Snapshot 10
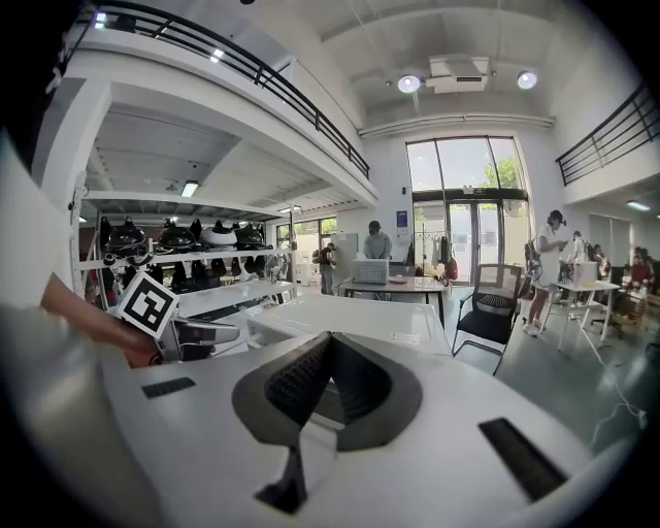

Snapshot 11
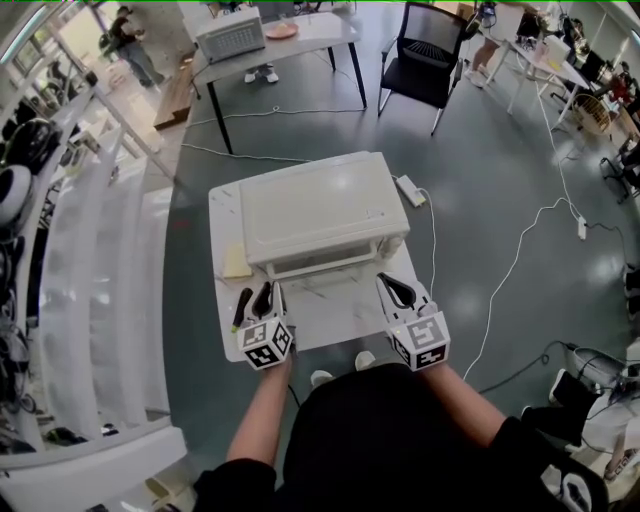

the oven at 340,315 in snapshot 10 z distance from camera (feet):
1.2
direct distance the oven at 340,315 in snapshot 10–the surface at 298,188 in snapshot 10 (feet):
12.8
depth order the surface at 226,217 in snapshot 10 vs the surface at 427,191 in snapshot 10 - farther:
surface at 427,191 in snapshot 10
